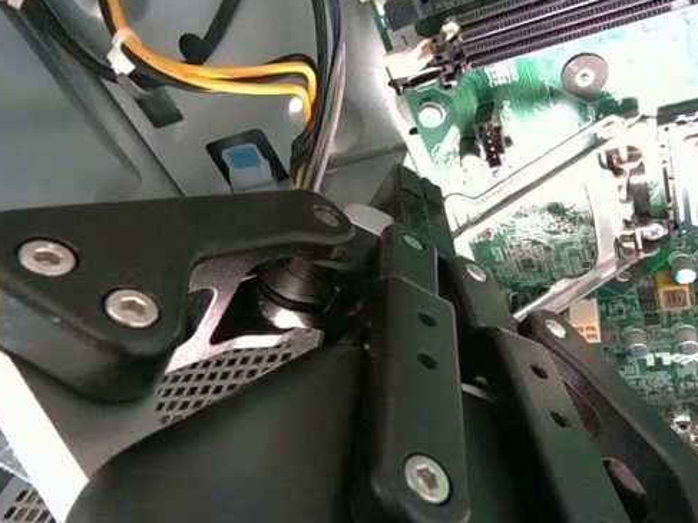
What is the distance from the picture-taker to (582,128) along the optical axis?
0.525ft

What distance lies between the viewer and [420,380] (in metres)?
0.080

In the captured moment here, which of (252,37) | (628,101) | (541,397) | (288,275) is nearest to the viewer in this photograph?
(541,397)

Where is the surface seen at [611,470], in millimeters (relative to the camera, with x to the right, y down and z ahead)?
(48, 39, 102)

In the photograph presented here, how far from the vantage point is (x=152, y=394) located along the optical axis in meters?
0.078

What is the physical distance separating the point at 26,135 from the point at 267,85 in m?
0.093

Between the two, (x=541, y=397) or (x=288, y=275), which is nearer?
(x=541, y=397)

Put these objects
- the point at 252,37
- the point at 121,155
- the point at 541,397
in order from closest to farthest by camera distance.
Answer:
the point at 541,397 → the point at 252,37 → the point at 121,155

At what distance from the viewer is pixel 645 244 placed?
17.8cm

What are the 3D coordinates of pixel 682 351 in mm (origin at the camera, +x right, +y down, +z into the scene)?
(120, 32, 197)

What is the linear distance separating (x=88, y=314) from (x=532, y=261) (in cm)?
16.0

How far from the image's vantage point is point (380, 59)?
0.563 ft

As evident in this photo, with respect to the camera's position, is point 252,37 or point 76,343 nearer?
point 76,343

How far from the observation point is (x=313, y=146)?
16.8cm

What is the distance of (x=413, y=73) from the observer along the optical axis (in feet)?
0.471

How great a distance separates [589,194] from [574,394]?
8.0 centimetres

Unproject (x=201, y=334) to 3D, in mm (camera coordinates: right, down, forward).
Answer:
(-25, 13, 98)

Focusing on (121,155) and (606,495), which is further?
(121,155)

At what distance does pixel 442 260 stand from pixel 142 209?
0.224ft

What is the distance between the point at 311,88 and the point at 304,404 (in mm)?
100

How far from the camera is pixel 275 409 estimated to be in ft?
0.240

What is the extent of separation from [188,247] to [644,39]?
0.408 feet

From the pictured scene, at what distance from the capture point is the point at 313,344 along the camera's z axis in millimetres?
112
